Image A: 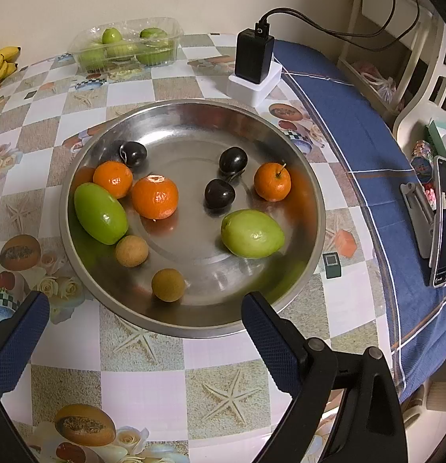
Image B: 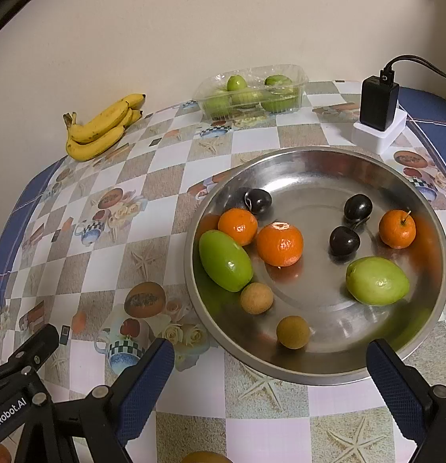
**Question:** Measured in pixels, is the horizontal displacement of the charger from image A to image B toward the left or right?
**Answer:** right

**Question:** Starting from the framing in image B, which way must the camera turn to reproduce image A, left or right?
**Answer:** right

